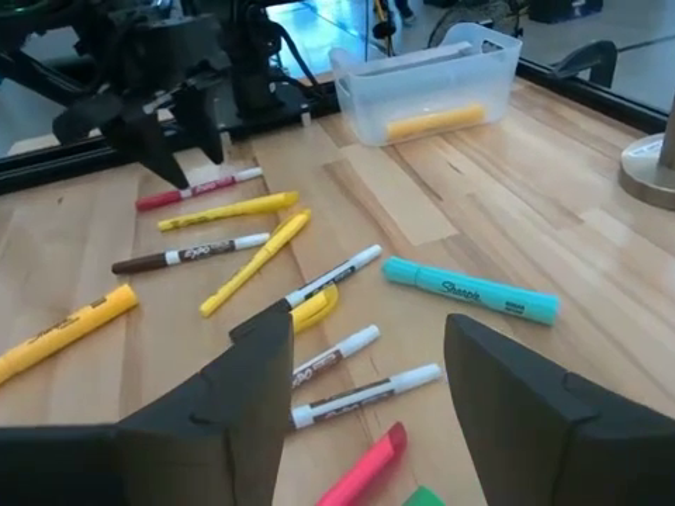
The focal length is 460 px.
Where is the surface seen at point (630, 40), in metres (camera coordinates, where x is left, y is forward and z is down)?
(-1.969, 3.065, -1.431)

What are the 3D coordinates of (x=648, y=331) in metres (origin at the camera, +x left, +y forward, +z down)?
(-0.193, 0.282, 0.048)

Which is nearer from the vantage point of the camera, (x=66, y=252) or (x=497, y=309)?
(x=497, y=309)

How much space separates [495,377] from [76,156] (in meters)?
0.607

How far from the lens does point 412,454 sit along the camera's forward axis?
238mm

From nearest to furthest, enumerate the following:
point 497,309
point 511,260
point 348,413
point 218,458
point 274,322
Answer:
1. point 218,458
2. point 274,322
3. point 348,413
4. point 497,309
5. point 511,260

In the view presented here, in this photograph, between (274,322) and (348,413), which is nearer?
(274,322)

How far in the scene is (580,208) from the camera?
38.6 centimetres

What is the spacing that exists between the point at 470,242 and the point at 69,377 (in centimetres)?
30.9

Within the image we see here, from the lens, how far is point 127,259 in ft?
1.323

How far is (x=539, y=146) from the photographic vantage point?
1.566ft

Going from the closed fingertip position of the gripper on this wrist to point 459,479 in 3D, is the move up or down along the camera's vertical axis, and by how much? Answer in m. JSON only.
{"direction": "down", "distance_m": 0.094}

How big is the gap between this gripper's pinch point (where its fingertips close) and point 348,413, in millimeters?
169

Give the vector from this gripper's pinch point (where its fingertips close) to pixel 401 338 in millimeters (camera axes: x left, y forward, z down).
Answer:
(-33, 190, 37)

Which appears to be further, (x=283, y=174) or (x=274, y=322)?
(x=283, y=174)

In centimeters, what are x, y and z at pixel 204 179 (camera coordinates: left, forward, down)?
(14.8, 50.4, -8.2)

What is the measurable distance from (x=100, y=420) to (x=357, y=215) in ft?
0.840

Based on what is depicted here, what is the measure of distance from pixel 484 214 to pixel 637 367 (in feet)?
0.565

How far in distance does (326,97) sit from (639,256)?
1.367ft

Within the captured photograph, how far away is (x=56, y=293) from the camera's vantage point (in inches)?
14.81

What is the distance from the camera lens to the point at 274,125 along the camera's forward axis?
0.585 metres

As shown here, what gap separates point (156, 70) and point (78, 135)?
0.081m

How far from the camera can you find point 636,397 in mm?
249

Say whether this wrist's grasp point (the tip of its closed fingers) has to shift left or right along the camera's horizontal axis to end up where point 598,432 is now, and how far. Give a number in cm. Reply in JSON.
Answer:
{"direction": "right", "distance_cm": 2.4}

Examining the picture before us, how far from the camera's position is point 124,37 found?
35.3cm

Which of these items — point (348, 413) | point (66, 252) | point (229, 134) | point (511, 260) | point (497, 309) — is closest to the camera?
point (348, 413)

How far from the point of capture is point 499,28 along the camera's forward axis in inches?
100.69
